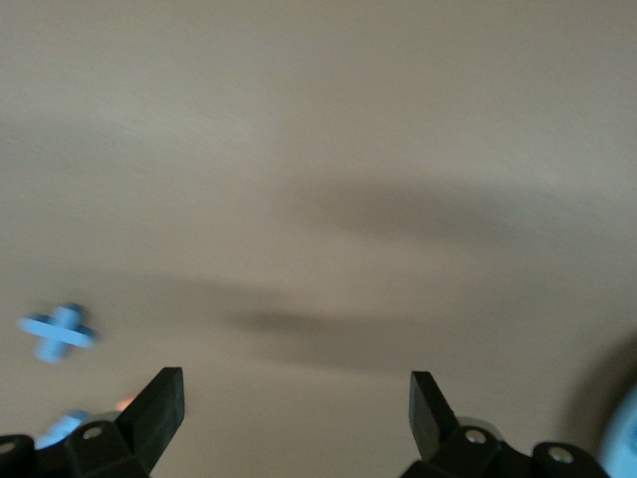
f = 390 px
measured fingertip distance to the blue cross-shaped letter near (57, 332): 0.16 m
